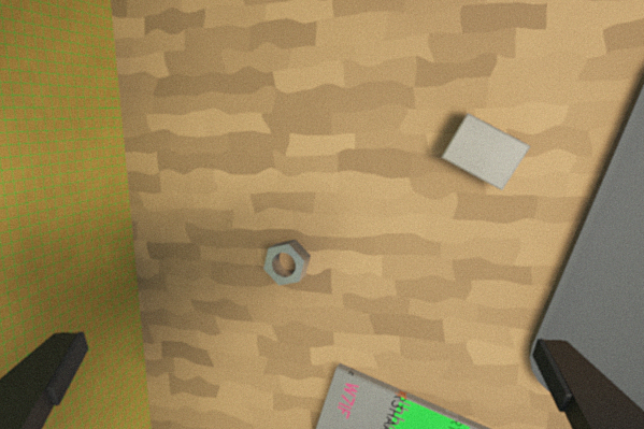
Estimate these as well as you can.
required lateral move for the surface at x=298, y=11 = left
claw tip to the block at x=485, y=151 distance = 25.6cm
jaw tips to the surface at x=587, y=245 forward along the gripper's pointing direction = 20.6cm
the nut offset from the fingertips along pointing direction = 25.3cm
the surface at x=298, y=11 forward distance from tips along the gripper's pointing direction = 32.5cm
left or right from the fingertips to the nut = left
